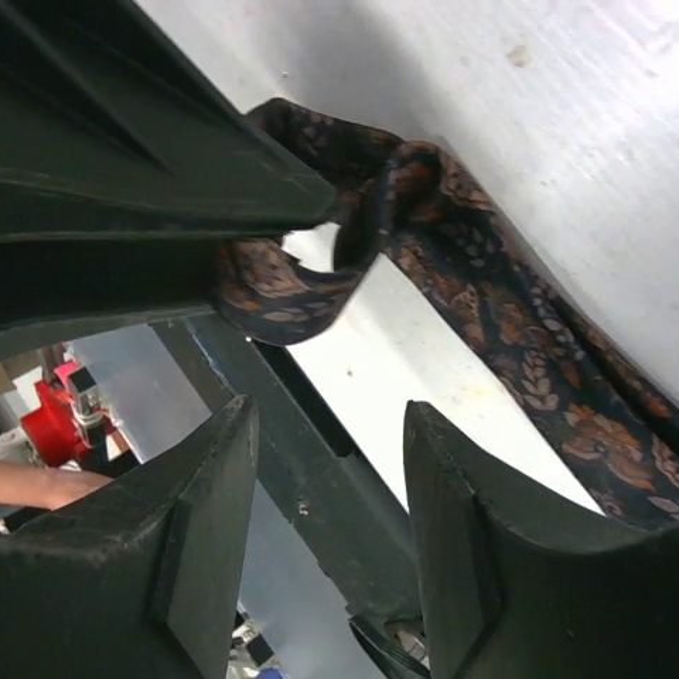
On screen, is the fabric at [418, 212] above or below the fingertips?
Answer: above
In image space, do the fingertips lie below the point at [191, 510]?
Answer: no
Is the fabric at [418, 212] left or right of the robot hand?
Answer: right
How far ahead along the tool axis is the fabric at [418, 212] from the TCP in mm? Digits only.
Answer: 56
